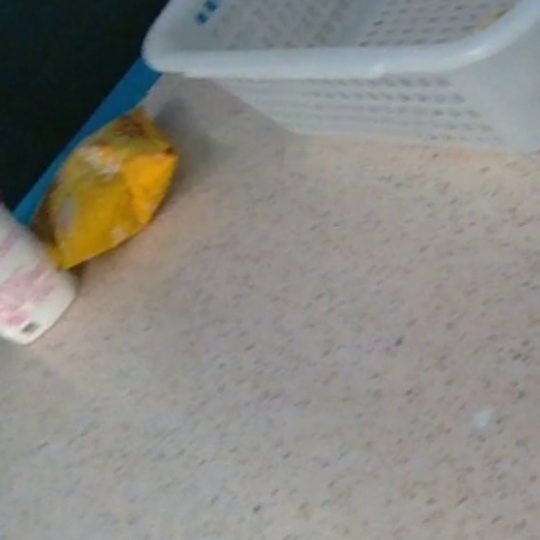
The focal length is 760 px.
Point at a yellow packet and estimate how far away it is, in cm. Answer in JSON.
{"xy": [111, 184], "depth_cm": 51.7}
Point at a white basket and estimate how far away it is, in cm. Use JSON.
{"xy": [357, 6], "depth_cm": 52.5}
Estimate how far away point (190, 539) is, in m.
0.373
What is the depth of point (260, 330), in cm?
42.5
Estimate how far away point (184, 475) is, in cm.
39.7
